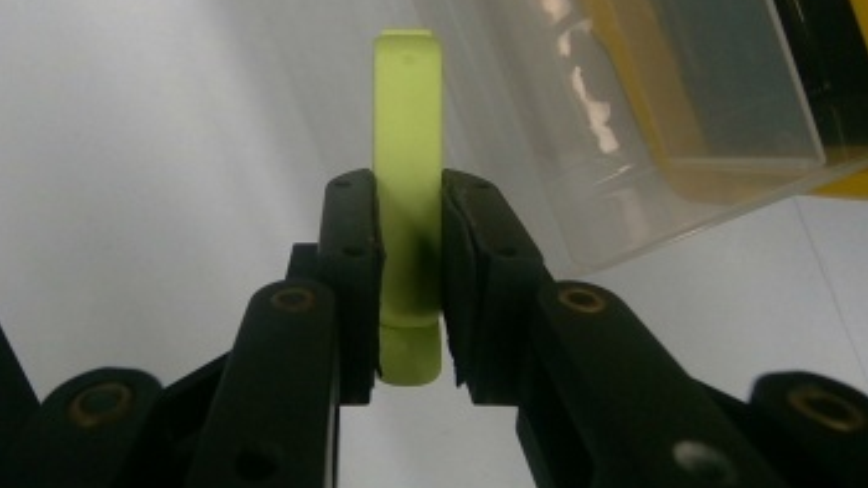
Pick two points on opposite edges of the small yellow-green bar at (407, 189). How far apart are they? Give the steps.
True size ~ 6.2 cm
Endpoints: (407, 30), (407, 385)
Apparent size = 385 - 30 = 355 px
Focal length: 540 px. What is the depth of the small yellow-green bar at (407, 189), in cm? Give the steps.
Depth = focal length * true size / apparent size = 540 * 6.2 / 355 = 9.4 cm
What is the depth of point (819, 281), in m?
0.238
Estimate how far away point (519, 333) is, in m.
0.077
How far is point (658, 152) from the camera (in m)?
0.223
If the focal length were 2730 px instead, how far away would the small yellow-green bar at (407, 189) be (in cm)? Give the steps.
Depth = focal length * true size / apparent size = 2730 * 6.2 / 355 = 47.7 cm
